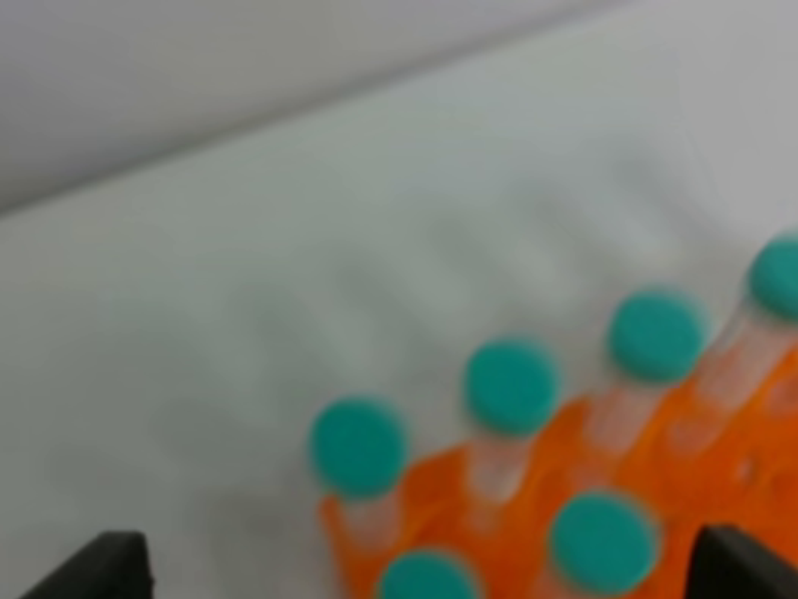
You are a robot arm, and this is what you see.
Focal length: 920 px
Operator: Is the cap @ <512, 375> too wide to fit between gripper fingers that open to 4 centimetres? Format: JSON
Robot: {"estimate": false}
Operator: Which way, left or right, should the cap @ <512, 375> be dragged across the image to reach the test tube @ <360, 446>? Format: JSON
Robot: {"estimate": "left"}
